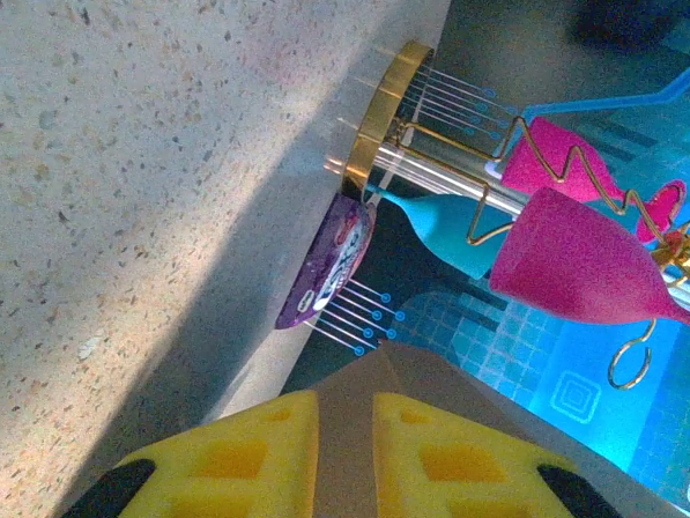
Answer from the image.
Query: What is the depth value of the purple snack packet at (331,264) in inches? A rough figure will do.
Result: 16 in
Query: Please report the distance between the lens and pixel (113,353). I need it in inches. A rough figure will do.
Result: 6 in
Query: Can you tell if pixel (592,340) is closer to the camera than pixel (193,257)?
Result: nope
Query: Tell me the distance from the camera to pixel (442,60). I need it in inches. A rough figure will do.
Result: 23 in
Query: How far is pixel (321,363) from where the picture was taken in inches? A rough figure will do.
Result: 33 in
Query: Tell me how far into the scene pixel (363,312) sits, measured from the camera. I need it in inches. A rough figure will do.
Result: 33 in
